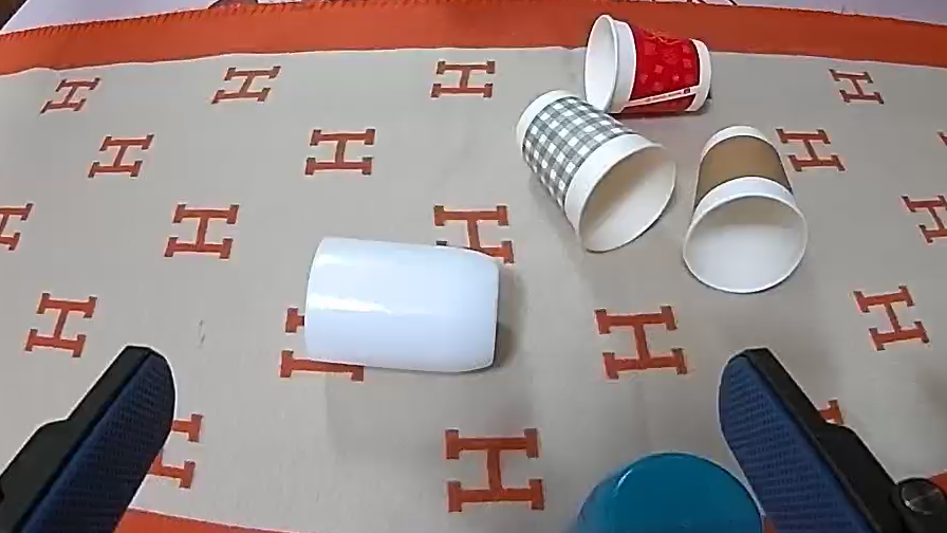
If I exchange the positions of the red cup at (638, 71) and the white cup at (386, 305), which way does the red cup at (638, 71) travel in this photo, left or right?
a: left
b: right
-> a
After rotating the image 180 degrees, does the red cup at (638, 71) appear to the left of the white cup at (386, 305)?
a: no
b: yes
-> b
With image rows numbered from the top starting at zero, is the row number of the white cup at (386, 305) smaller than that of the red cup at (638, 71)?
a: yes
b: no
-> b
